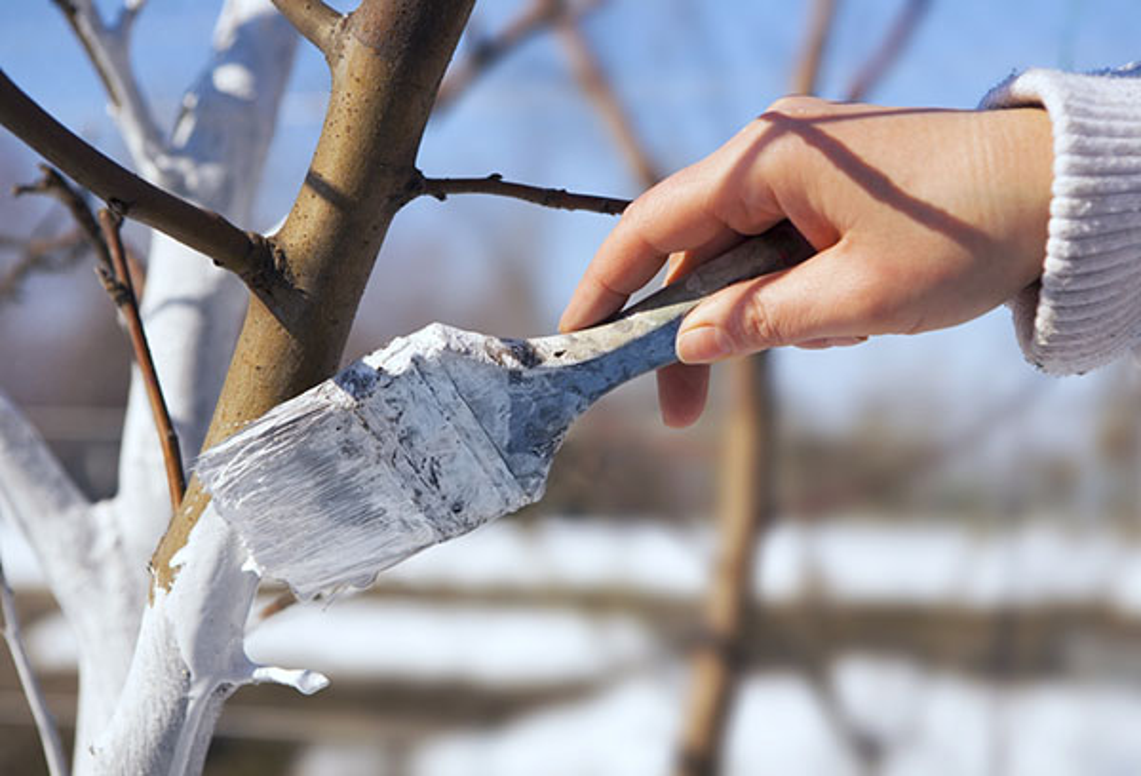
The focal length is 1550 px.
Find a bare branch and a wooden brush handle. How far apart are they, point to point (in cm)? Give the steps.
Bare branch: at (122, 299), depth ≈ 55.5 cm
Wooden brush handle: at (664, 312), depth ≈ 46.1 cm
Gap in the image plane ≈ 18.8 cm
Depth gap = 55.5 − 46.1 = 9.4 cm
Total distance = √(gap in the image plane² + depth gap²) = √(18.8² + 9.4²) = 21.0 cm
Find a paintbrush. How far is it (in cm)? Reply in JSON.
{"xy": [436, 434], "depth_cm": 43.3}
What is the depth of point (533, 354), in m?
0.448
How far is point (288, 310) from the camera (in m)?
0.453
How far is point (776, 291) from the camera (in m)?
0.455
